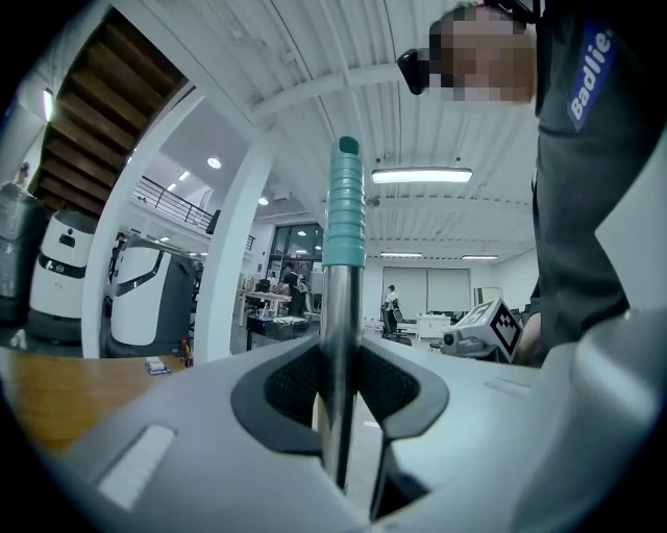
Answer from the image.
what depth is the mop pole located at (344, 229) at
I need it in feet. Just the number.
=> 0.3
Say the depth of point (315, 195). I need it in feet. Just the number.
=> 8.2
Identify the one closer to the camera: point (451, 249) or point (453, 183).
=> point (453, 183)
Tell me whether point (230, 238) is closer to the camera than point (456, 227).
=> Yep.
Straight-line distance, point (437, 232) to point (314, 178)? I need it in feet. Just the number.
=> 10.0
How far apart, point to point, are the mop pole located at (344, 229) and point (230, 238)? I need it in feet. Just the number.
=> 4.3
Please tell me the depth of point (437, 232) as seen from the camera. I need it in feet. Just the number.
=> 11.0
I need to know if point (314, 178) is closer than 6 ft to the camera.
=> Nope.
